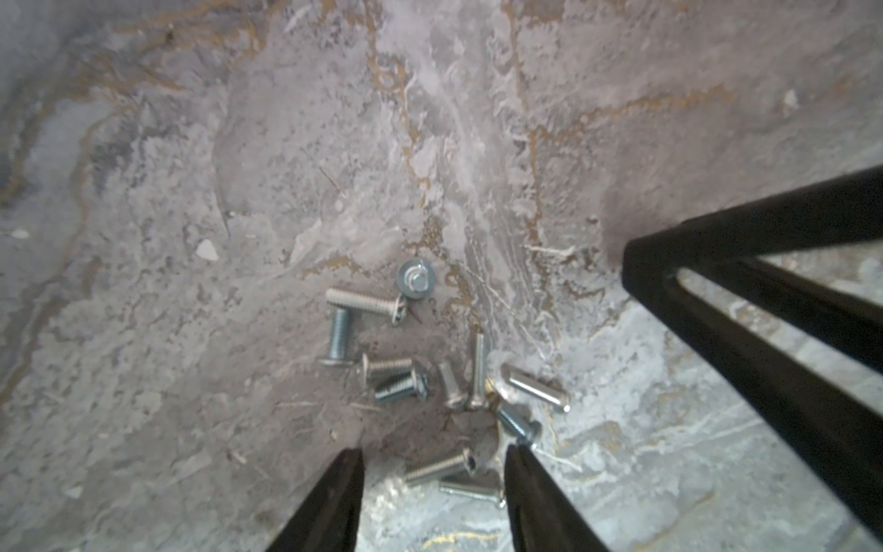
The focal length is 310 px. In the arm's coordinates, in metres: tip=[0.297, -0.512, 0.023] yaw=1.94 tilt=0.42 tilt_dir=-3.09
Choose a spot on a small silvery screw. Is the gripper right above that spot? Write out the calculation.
Small silvery screw: pixel (403, 386)
Going straight down, the gripper lands at: (432, 449)
Error right in the image ≈ -0.009 m
Error up in the image ≈ 0.021 m
Image right, in the arm's axes = (cos(yaw), sin(yaw)) = (cos(1.94), sin(1.94)) = (-0.361, 0.933)
Image up, in the arm's axes = (-sin(yaw), cos(yaw)) = (-0.933, -0.361)
Move = error right × image right + error up × image up = -0.009 × (-0.361, 0.933) + 0.021 × (-0.933, -0.361) = (-0.016, -0.016) m
Target = tip + move = (0.297, -0.512) + (-0.016, -0.016) = (0.281, -0.528) m
Distance to move = √((-0.016)² + (-0.016)²) = 0.023 m
Lined up (within 0.02 m)? 0.023 ≥ 0.02, so no
